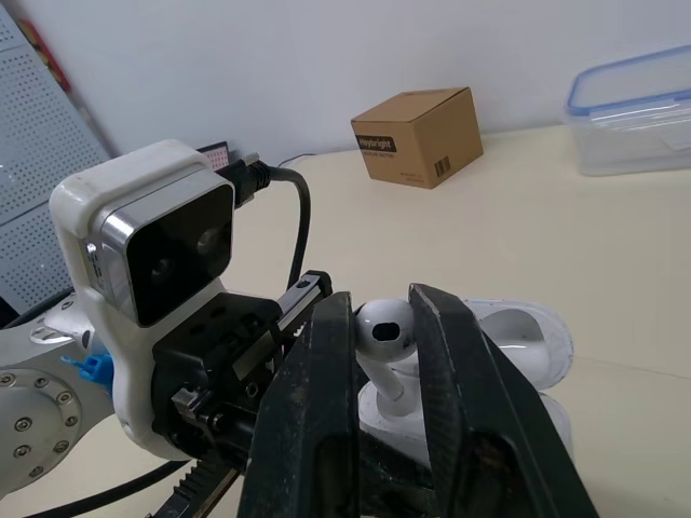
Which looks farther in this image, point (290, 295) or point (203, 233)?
point (290, 295)

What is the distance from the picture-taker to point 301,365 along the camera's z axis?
7.1 centimetres

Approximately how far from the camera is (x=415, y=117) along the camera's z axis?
0.508 meters

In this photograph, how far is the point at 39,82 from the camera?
98.8 centimetres

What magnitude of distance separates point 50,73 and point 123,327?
118.0cm

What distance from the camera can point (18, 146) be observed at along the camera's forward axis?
97.3 cm

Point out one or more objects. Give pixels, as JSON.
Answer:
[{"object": "perforated panel", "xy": [42, 194]}]

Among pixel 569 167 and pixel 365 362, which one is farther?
pixel 569 167

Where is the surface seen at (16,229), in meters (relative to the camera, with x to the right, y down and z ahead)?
(-0.772, -0.069, 0.983)

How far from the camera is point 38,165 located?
39.30 inches

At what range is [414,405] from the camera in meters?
0.106

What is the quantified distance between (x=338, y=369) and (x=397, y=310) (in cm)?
3.0

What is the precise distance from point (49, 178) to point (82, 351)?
1061 millimetres

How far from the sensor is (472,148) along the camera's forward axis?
1.854ft

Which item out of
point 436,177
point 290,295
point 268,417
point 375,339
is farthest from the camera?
point 436,177

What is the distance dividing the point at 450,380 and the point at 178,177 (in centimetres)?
9.9

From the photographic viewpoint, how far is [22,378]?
171 mm

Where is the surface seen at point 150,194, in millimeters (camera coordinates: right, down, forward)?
(-55, -18, 117)
